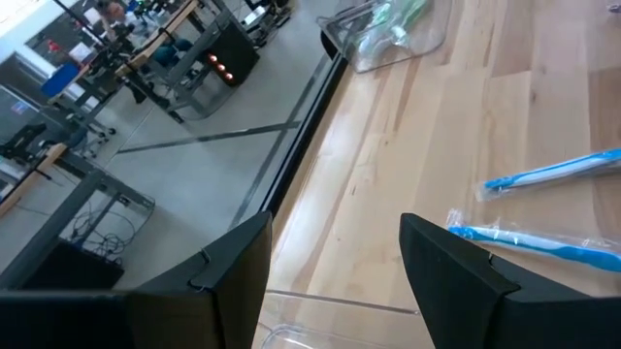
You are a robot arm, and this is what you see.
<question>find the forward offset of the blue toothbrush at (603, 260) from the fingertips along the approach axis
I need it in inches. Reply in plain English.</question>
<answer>2.9 inches along the approach axis.</answer>
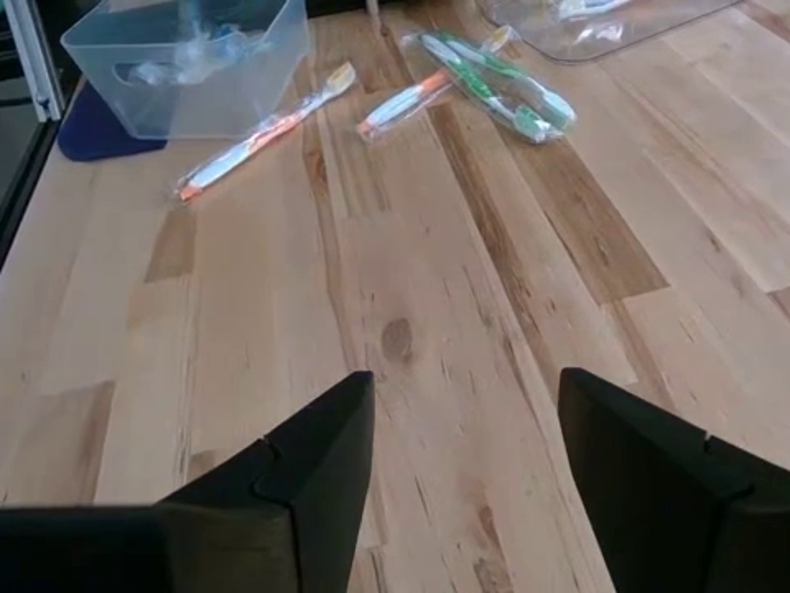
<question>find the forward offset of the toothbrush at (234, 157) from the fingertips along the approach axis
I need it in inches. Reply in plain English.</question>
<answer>12.6 inches along the approach axis.</answer>
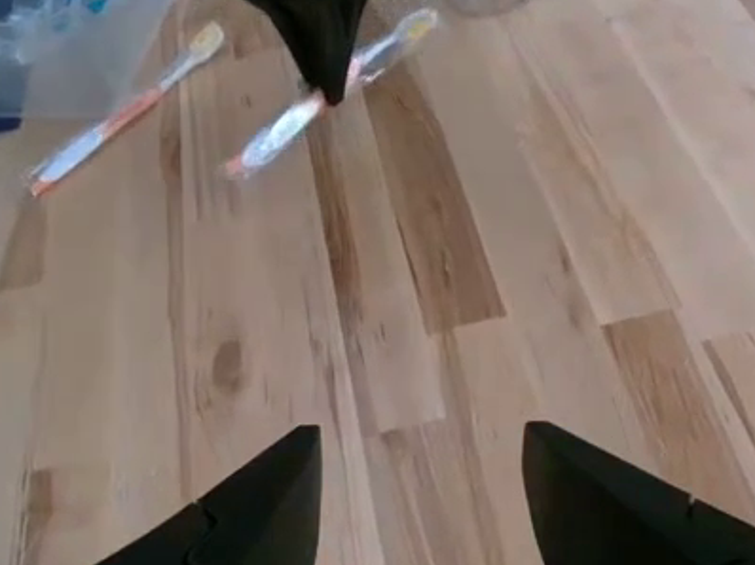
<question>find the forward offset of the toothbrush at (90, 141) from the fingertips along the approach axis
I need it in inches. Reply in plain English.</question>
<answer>14.1 inches along the approach axis.</answer>
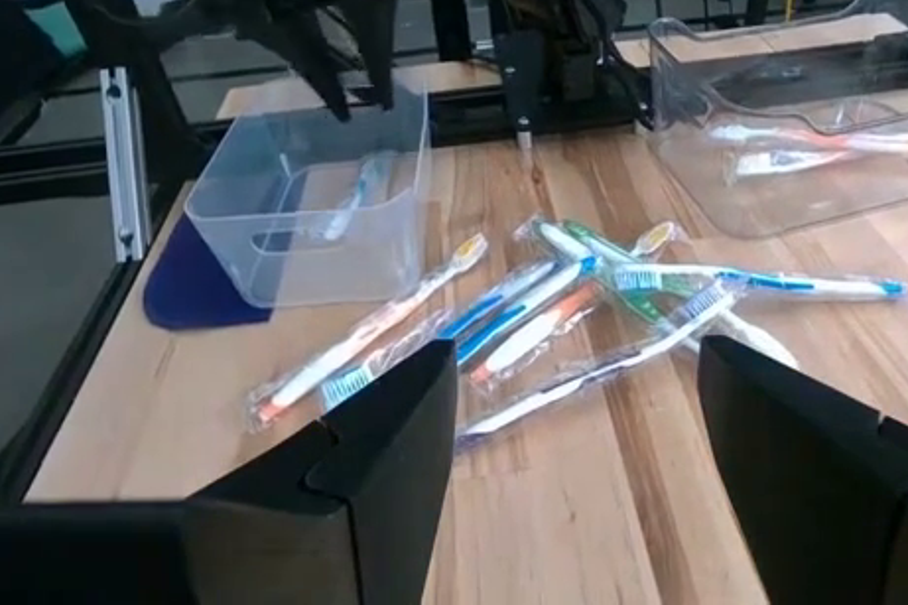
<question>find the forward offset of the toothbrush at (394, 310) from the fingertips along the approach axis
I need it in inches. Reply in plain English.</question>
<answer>11.0 inches along the approach axis.</answer>
